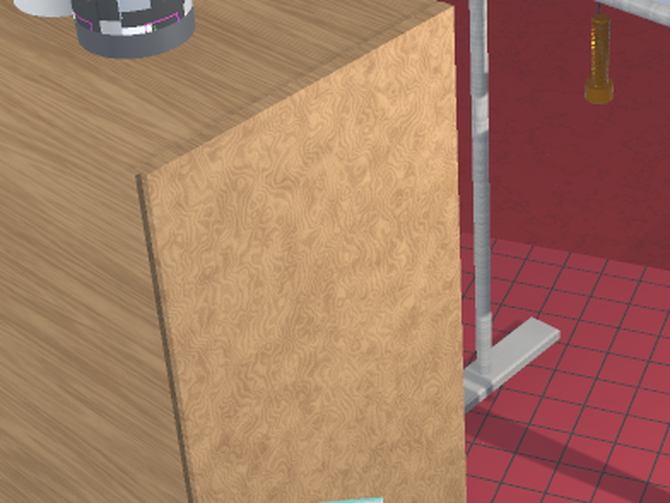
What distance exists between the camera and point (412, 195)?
99.9 cm

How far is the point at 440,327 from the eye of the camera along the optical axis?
107.6 centimetres

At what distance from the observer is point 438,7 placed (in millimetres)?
957

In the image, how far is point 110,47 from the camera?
92.8 cm

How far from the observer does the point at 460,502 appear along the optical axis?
3.877 feet

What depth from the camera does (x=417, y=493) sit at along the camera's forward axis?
1134mm

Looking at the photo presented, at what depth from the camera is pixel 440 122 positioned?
99.1 centimetres

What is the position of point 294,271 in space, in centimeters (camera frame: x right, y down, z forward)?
(-2.3, 1.1, 94.4)

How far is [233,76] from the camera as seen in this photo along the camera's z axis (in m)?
0.907

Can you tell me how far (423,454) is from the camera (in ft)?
3.674
